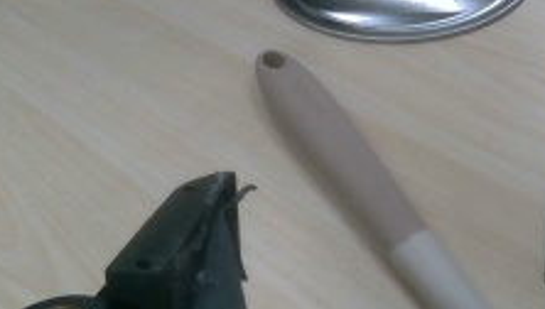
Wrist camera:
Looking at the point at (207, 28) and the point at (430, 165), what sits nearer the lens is the point at (430, 165).
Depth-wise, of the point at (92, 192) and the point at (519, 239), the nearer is the point at (519, 239).
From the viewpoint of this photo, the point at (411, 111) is 22 centimetres away.
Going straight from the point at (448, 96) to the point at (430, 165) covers 4 centimetres.
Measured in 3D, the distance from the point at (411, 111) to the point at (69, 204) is 14 centimetres.
